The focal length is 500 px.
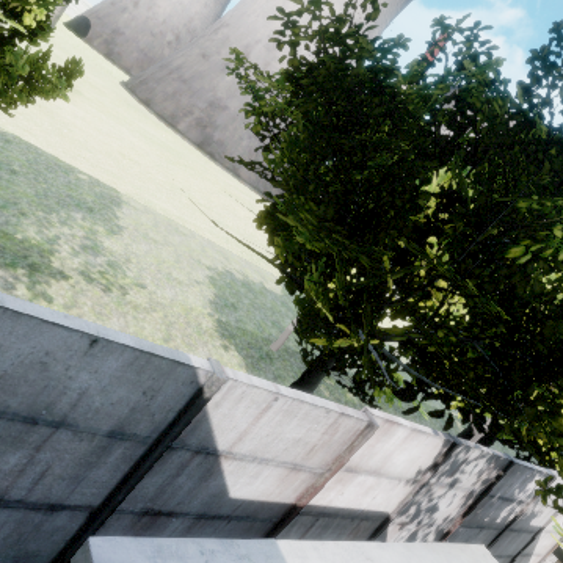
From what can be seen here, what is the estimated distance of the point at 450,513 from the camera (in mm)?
11094

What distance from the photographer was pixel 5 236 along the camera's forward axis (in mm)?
12227

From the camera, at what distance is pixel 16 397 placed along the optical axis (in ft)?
12.9

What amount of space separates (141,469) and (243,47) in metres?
74.8

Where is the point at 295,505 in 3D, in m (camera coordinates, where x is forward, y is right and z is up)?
(7.28, 0.16, -2.94)

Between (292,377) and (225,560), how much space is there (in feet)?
49.2

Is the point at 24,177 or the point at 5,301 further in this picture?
the point at 24,177

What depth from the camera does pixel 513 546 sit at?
15238 mm

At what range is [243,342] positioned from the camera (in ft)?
58.4

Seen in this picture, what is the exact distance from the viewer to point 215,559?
11.0 feet

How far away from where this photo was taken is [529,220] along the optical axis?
26.3 ft

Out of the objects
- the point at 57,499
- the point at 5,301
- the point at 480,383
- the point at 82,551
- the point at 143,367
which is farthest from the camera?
the point at 480,383

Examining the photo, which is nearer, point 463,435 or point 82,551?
point 82,551

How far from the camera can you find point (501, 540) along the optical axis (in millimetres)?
14209

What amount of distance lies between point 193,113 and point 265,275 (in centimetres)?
4659

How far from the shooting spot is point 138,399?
4595mm

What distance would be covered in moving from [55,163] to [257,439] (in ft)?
58.3

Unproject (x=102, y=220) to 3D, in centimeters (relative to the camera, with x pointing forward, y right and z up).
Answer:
(1805, -664, 234)

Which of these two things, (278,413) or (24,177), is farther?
(24,177)

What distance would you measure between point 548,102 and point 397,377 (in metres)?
6.13

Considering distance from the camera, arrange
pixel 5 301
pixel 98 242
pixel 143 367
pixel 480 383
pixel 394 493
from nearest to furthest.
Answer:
pixel 5 301, pixel 143 367, pixel 480 383, pixel 394 493, pixel 98 242

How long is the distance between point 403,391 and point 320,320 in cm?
192

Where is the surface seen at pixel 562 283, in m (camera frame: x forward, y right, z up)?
(14.84, 7.89, 0.09)
